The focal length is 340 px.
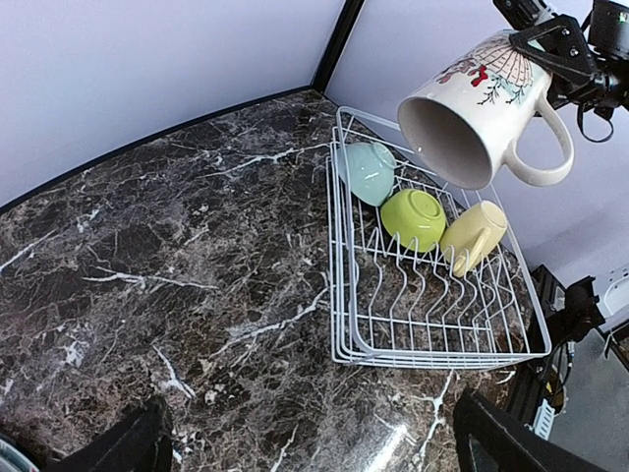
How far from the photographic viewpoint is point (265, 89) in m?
0.701

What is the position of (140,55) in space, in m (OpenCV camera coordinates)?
(-0.243, -0.265, 0.402)

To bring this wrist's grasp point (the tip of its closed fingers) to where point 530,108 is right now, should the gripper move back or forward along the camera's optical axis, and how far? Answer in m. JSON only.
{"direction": "forward", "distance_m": 0.114}

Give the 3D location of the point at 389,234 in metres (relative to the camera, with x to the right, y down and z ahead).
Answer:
(0.138, -0.005, 0.546)

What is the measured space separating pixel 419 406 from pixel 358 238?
0.264 m

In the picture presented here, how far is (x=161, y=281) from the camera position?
1.238 feet

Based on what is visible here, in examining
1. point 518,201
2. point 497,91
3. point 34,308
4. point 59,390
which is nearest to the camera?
point 497,91

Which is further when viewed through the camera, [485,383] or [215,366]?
[485,383]

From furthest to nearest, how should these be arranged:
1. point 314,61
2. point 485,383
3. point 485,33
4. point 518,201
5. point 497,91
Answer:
point 314,61 → point 518,201 → point 485,33 → point 485,383 → point 497,91

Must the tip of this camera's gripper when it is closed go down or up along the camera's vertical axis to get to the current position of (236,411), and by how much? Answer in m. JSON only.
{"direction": "down", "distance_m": 0.129}

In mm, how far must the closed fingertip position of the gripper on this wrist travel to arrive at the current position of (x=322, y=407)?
293

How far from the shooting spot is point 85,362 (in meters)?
0.290

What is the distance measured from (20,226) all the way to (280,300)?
374 mm

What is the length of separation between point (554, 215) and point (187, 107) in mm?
792

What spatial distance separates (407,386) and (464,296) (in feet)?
0.686

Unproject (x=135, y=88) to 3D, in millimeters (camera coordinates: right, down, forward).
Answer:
(-263, -229, 438)

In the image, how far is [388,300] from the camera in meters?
0.469

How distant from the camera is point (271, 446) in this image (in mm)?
306

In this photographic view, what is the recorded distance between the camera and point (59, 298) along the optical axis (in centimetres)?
31.7

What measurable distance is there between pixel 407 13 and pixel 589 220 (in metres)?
0.605

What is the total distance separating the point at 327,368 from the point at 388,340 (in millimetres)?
99

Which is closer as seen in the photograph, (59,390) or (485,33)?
(59,390)

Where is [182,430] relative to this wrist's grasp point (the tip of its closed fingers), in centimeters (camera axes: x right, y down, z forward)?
(-12.8, 14.1, 19.6)

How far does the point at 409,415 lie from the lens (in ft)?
1.218

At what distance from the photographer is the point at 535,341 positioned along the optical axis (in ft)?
1.648

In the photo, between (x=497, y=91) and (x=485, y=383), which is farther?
(x=485, y=383)

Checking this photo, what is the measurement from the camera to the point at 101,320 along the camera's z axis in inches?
12.75
